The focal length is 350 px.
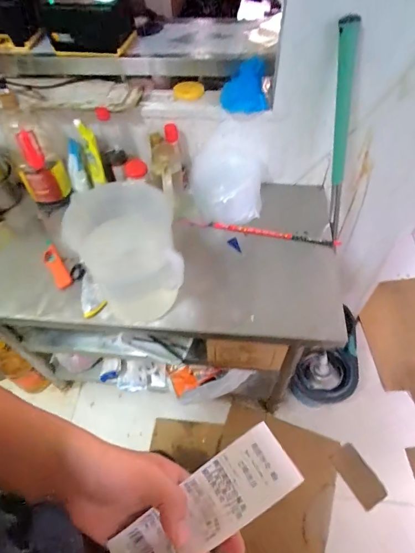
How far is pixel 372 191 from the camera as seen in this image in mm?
1025

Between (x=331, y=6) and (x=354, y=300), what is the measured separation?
1.081m

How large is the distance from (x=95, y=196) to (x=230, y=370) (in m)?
0.788

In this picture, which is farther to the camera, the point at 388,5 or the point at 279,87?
the point at 279,87

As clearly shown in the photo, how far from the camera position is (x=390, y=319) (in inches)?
60.53

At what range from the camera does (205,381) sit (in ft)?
4.062

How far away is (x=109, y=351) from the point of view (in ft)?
3.623

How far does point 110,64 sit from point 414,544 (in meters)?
1.720

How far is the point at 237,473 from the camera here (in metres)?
0.299

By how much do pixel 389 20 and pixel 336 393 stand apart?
1.103 meters

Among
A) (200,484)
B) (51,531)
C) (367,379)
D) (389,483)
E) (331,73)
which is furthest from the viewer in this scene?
(367,379)

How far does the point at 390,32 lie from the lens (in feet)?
2.358

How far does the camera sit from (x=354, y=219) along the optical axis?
3.580ft

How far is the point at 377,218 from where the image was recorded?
108.3 cm

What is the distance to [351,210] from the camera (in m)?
1.068

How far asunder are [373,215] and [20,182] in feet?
3.409

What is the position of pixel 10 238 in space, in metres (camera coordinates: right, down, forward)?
(-0.574, -0.112, 1.011)

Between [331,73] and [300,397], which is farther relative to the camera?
[300,397]

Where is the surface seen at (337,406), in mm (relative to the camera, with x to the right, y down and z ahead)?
(555, 555, 1477)

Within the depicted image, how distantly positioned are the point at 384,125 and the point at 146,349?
895mm

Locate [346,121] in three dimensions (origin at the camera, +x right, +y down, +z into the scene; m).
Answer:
(0.347, -0.388, 0.867)

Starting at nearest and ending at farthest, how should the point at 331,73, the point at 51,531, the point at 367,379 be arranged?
the point at 51,531 < the point at 331,73 < the point at 367,379
